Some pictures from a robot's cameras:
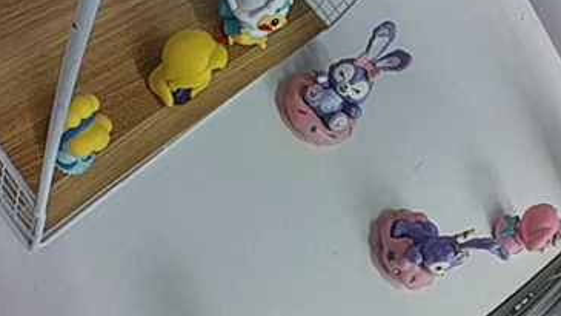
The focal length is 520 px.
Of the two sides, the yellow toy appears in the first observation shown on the left.
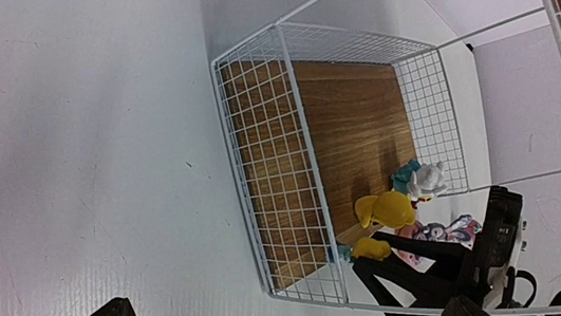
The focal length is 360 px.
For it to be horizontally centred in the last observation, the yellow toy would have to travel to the left.
